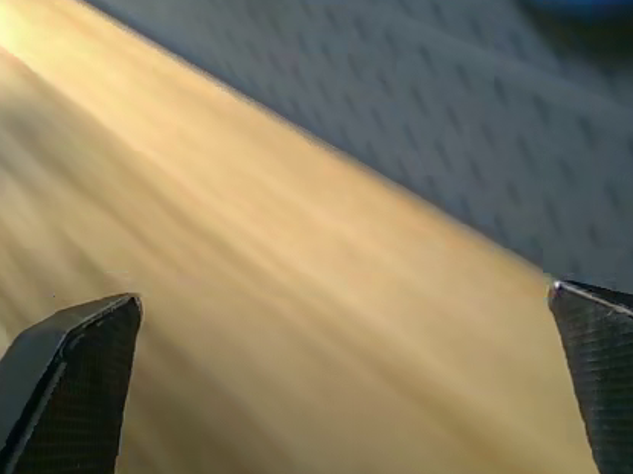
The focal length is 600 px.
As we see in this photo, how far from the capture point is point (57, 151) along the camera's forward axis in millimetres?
395

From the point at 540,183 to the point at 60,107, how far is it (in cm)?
33.8

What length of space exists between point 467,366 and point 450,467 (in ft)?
0.18

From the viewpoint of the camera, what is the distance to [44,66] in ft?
1.62

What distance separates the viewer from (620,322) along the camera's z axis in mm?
83

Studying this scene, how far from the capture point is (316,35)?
391 millimetres

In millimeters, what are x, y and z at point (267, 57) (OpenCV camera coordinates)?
(-35, -129, 435)

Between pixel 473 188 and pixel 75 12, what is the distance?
436 mm

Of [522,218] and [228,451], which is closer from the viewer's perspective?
[228,451]

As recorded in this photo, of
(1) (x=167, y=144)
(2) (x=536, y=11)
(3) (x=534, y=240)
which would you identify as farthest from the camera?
(1) (x=167, y=144)

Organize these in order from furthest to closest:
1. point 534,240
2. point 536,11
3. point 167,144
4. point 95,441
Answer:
point 167,144, point 534,240, point 536,11, point 95,441

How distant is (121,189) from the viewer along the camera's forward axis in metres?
0.37

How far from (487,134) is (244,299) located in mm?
160

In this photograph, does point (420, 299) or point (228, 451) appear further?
point (420, 299)

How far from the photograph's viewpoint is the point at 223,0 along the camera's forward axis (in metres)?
0.44

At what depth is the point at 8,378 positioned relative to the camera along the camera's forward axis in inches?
2.68

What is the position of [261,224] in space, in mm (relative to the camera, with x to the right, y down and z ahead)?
(-32, -7, 348)

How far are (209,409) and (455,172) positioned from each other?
204 mm

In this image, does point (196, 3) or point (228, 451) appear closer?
point (228, 451)

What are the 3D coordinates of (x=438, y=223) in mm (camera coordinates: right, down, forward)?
(71, -8, 354)

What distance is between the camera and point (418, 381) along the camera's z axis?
0.27m

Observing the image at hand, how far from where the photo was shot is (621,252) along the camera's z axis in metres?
0.31

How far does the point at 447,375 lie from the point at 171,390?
0.403 feet
